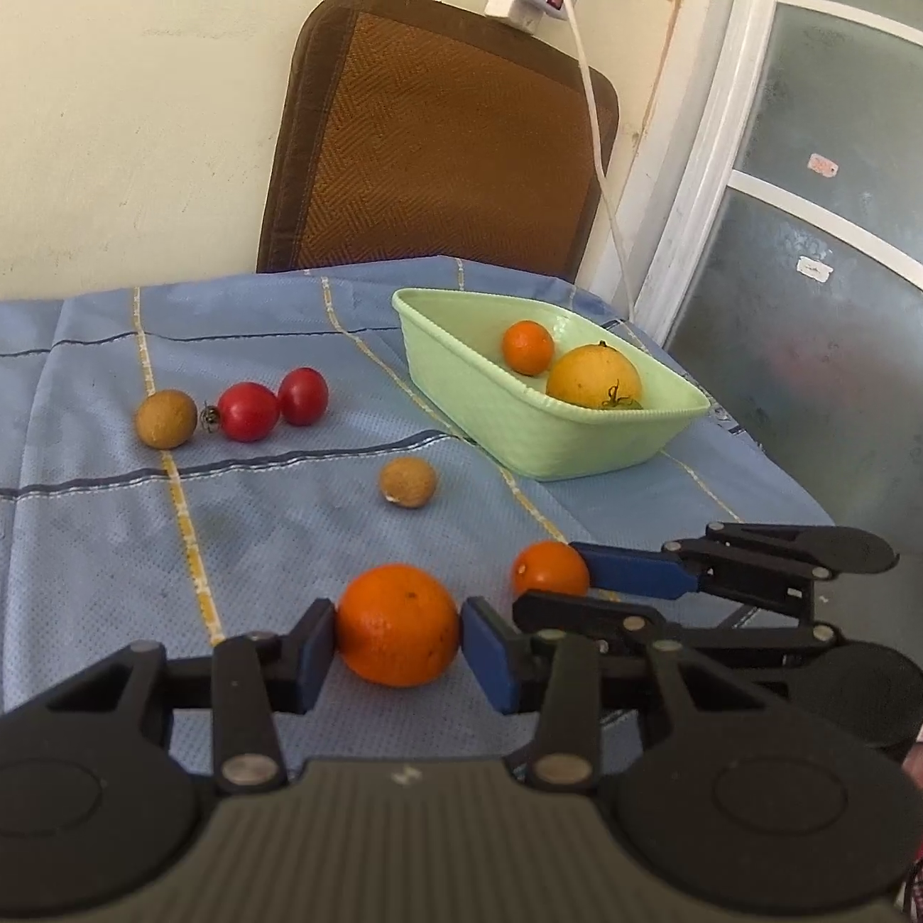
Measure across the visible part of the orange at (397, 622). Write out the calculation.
True size ≈ 3.5 cm
Edge pixels: (397, 563), (397, 686)
Size in the image = 686 - 563 = 123 px
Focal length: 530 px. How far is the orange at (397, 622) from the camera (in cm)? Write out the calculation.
Depth = focal length * true size / size in the image = 530 * 3.5 / 123 = 15.1 cm
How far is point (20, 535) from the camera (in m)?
0.17
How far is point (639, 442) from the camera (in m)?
0.28
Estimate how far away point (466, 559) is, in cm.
21.6
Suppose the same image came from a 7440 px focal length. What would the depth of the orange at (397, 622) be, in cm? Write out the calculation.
Depth = focal length * true size / size in the image = 7440 * 3.5 / 123 = 211.7 cm
